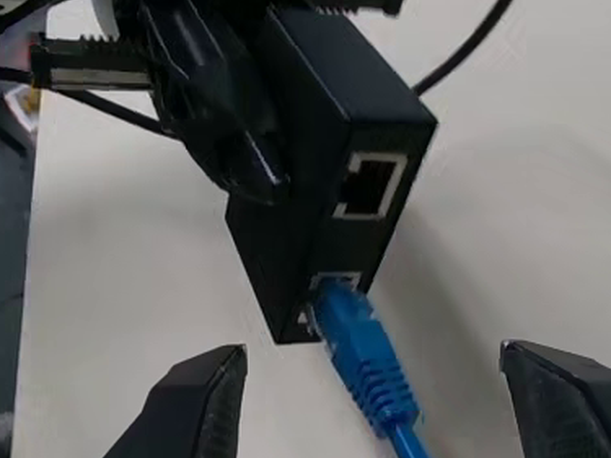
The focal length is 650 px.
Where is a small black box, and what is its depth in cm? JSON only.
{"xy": [359, 127], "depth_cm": 10.9}
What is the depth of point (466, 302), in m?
0.242
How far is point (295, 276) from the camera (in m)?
0.131
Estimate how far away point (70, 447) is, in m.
0.240
